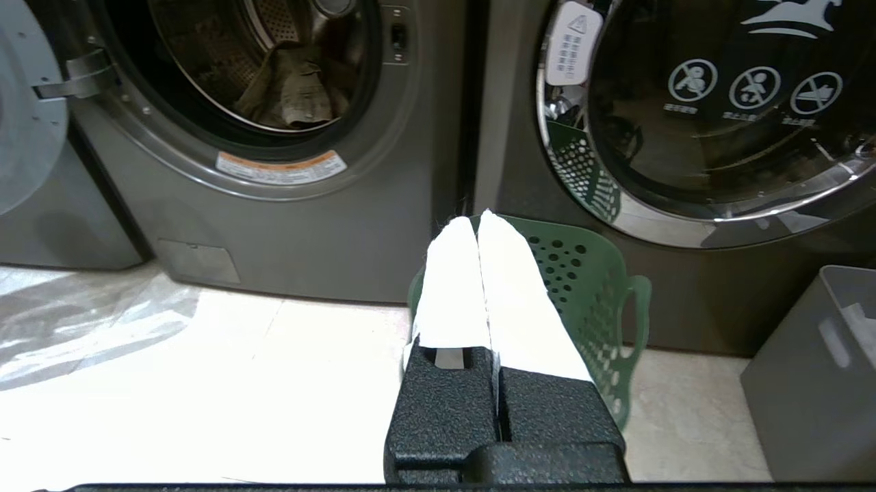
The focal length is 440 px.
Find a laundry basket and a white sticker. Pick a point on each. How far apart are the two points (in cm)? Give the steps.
Laundry basket: pixel (579, 260), depth ≈ 75.8 cm
White sticker: pixel (576, 26), depth ≈ 53.2 cm
Offset across the image ≈ 29.9 cm
Depth offset = 75.8 - 53.2 = 22.6 cm
Distance = √(offset across the image² + depth offset²) = √(29.9² + 22.6²) = 37.5 cm
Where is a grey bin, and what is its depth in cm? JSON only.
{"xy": [810, 371], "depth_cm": 67.5}
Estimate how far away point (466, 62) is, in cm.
64.0
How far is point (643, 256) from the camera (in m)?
0.75
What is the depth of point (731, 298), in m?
0.79
